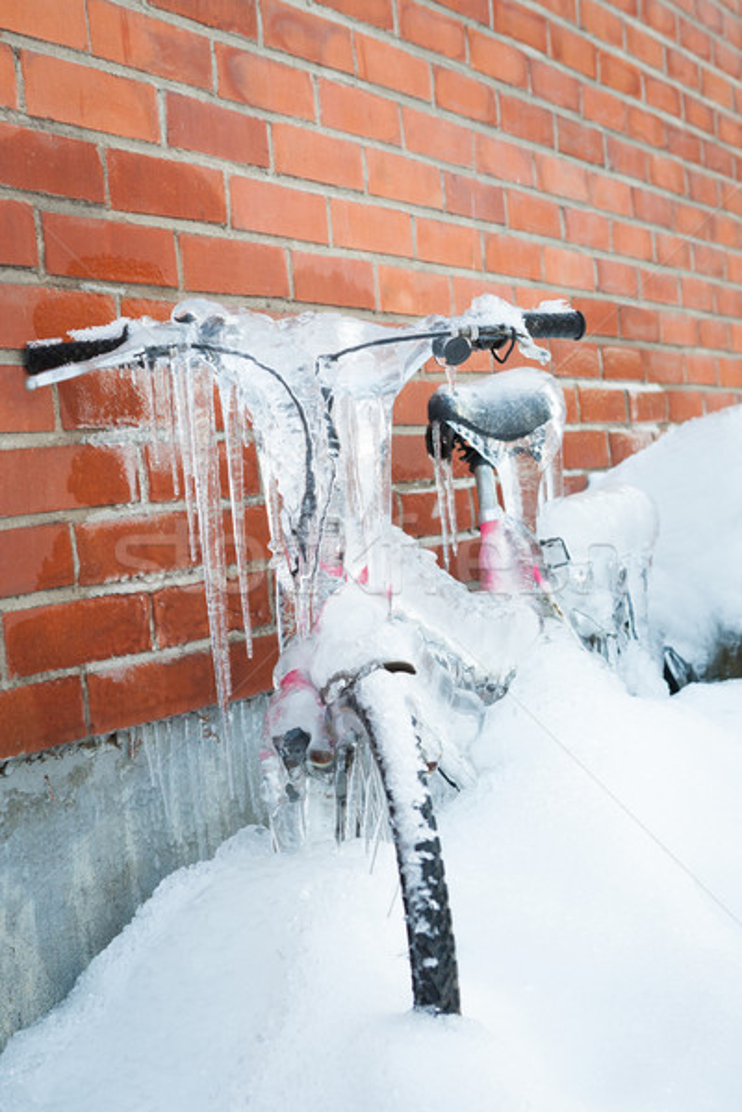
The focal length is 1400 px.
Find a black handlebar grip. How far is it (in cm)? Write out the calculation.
Pixel: (69, 351)
Edges: (25, 362), (125, 338)
Span in pixels = √((125 - 25)² + (362 - 338)²) = 103 px
Physical span ≈ 11.2 cm
Depth = focal length × physical span / span in pixels = 1400 × 11.2 / 103 = 152.2 cm
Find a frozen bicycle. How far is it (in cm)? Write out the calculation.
Pixel: (351, 555)
Edges: (290, 321), (457, 1010)
Span in pixels = √((457 - 290)² + (1010 - 321)²) = 709 px
Physical span ≈ 74.8 cm
Depth = focal length × physical span / span in pixels = 1400 × 74.8 / 709 = 147.7 cm
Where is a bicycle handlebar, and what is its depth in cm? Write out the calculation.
Pixel: (186, 332)
Edges: (25, 354), (581, 327)
Span in pixels = √((581 - 25)² + (354 - 327)²) = 557 px
Physical span ≈ 59.1 cm
Depth = focal length × physical span / span in pixels = 1400 × 59.1 / 557 = 148.5 cm
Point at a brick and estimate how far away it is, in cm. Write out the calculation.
Pixel: (89, 99)
Edges: (25, 76), (158, 121)
Span in pixels = √((158 - 25)² + (121 - 76)²) = 140 px
Physical span ≈ 16.7 cm
Depth = focal length × physical span / span in pixels = 1400 × 16.7 / 140 = 167.0 cm
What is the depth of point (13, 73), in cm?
159.1
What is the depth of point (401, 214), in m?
2.084
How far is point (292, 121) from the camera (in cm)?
190.7
